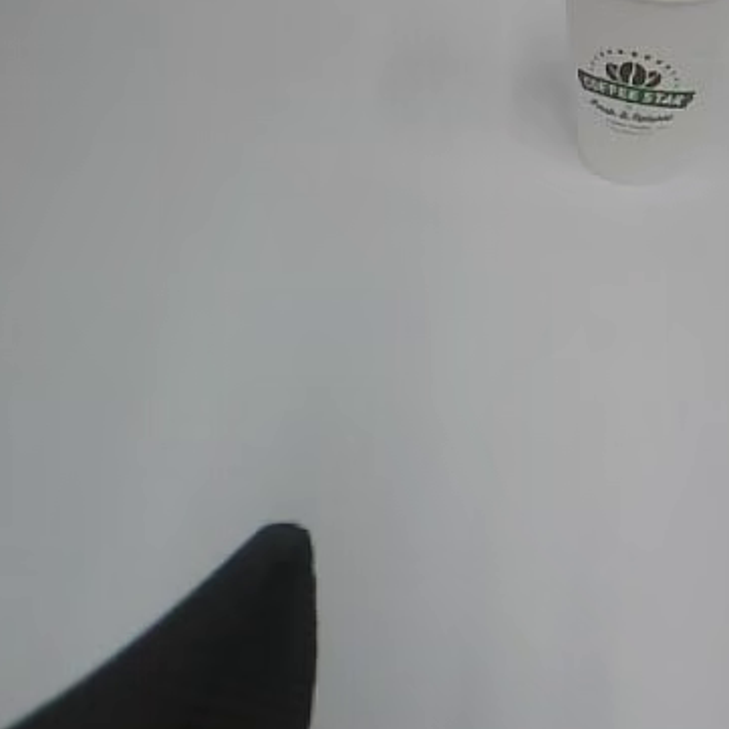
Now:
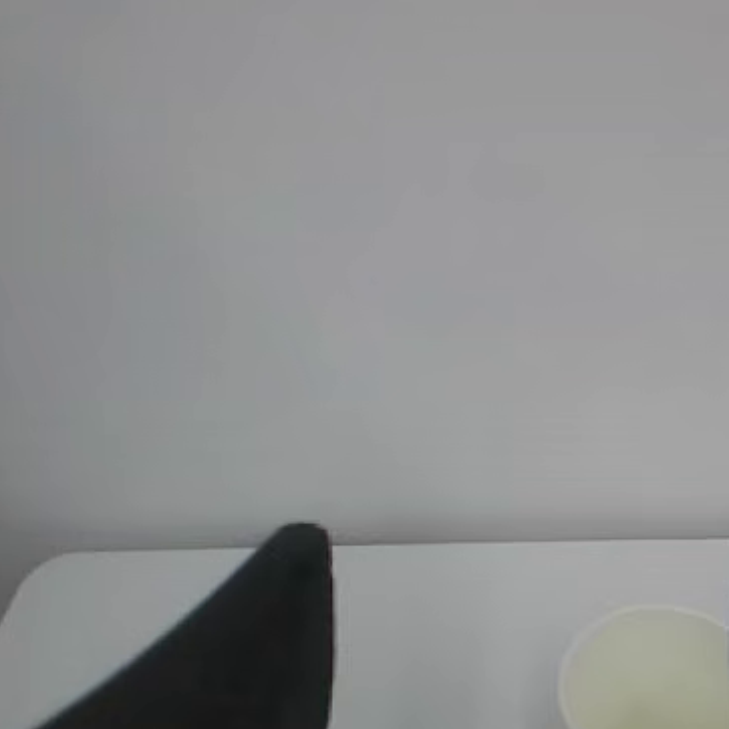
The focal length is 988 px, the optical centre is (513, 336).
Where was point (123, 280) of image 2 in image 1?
out of view
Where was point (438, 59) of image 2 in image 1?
out of view
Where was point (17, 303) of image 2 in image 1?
out of view
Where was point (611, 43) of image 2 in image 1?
out of view
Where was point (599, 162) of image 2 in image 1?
out of view
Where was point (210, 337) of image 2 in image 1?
out of view
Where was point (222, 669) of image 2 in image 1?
on the gripper
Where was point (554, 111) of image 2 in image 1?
out of view
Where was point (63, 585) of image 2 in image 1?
out of view
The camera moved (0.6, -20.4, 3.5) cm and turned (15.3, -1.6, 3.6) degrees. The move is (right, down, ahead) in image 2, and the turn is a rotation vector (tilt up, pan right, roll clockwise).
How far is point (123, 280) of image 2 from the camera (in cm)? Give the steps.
Match in image 1: out of view, so can't triangulate
Estimated depth ≈ 55.4 cm
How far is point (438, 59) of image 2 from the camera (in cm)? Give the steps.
Match in image 1: out of view, so can't triangulate
Estimated depth ≈ 47.1 cm
